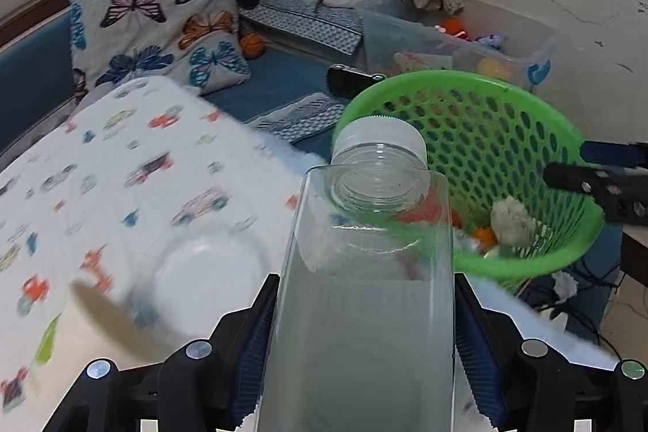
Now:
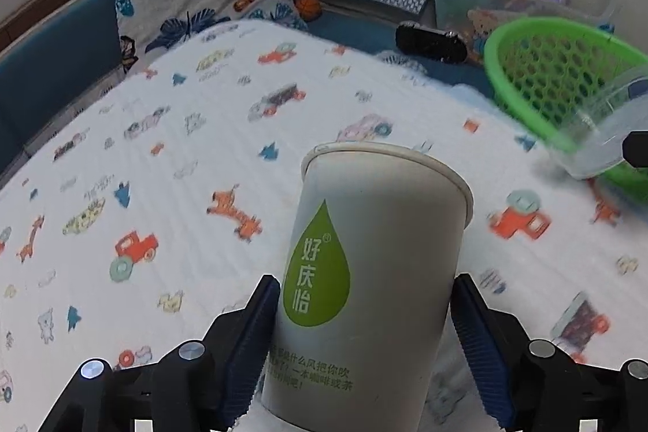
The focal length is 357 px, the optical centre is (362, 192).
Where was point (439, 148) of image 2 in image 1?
[260, 224]
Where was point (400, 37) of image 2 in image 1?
[331, 79]
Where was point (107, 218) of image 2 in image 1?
[20, 262]
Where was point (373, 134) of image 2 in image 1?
[211, 207]
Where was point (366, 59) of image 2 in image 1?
[232, 127]
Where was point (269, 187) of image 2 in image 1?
[123, 252]
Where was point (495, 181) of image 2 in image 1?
hidden
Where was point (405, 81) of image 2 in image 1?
[256, 152]
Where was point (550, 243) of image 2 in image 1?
hidden
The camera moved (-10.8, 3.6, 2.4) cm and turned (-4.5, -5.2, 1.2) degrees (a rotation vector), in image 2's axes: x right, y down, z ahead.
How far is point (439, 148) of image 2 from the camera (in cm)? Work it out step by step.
In image 1: (260, 224)
Lens distortion: small
Without the rotation = (260, 224) rotated by (4.5, 5.2, -1.2) degrees = (295, 197)
Parallax in x = 295 - 439 = -144 px
Pixels from centre = 295 - 362 = -67 px
Depth = (focal length * move right - pixels from centre * move ahead) / parallax = (357 * (-10.8) - (-67) * 2.4) / (-144) = (-3855.6 - (-160.8)) / (-144) = -3694.8 / (-144) = 25.7 cm
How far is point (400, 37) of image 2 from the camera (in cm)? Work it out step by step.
In image 1: (331, 79)
Lens distortion: too large to triangulate
Depth by eye ≈ 85.6 cm
